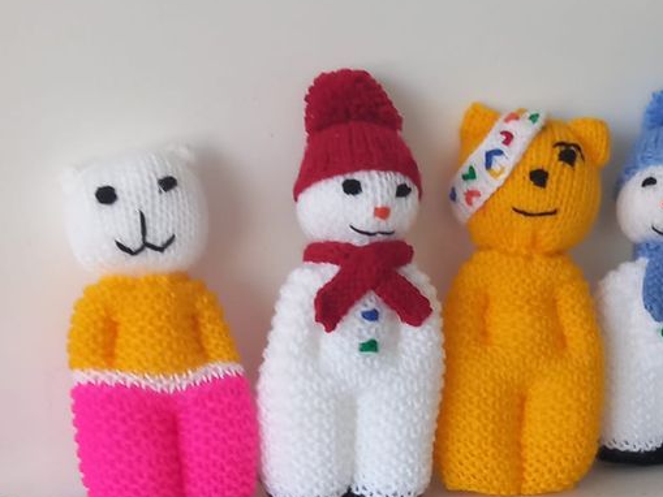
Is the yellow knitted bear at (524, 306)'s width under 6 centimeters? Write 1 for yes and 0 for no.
0
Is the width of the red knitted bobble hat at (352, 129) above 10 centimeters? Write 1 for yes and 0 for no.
0
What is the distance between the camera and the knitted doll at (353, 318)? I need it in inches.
40.7 inches
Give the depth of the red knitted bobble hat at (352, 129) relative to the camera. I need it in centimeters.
101.5 centimeters
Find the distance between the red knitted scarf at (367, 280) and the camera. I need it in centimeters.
102.0 centimeters
